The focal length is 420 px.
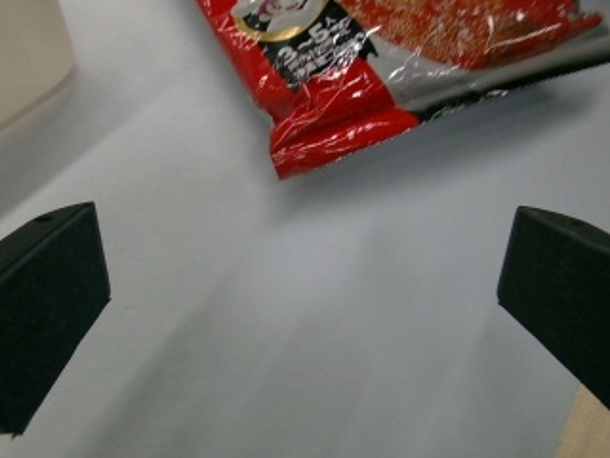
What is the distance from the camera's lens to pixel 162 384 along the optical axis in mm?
119

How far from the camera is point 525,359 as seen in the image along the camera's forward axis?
13.3cm

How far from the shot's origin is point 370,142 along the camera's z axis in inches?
5.79

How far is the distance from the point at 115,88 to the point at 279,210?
0.320 feet

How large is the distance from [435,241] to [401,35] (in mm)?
77

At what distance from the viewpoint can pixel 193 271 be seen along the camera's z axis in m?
0.138

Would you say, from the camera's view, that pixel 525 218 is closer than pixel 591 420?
Yes

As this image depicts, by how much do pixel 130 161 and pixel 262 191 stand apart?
0.055 meters

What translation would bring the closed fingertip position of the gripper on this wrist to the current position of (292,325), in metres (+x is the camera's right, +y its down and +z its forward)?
(-0.006, 0.029, 0.020)

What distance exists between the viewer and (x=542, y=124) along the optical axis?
0.188 metres

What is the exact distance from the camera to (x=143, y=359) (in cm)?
12.2

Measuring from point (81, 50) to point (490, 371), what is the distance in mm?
218

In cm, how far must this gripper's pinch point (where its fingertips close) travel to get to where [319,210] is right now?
4.4

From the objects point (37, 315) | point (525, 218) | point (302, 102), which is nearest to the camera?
point (37, 315)

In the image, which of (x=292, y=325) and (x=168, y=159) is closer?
(x=292, y=325)

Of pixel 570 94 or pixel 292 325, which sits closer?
pixel 292 325

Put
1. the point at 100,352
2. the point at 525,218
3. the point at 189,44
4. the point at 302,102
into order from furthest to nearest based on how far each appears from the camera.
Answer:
the point at 189,44 > the point at 302,102 > the point at 100,352 > the point at 525,218

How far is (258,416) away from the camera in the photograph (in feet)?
0.385

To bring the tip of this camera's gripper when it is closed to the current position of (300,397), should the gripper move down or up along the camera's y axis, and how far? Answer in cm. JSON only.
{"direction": "down", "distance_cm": 4.7}

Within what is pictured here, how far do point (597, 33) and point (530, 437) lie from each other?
0.154 meters

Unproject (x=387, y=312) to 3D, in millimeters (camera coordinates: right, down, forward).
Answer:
(27, 27, 138)

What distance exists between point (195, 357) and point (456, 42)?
0.145 m

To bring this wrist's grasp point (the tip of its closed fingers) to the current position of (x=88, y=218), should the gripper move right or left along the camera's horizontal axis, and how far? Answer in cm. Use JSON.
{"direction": "left", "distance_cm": 4.7}

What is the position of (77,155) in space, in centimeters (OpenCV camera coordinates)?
(-9.2, -3.0, 15.9)

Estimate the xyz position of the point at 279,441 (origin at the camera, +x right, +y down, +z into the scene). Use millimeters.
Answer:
(-7, 59, 115)

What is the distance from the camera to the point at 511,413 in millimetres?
125

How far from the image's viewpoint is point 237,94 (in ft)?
0.602
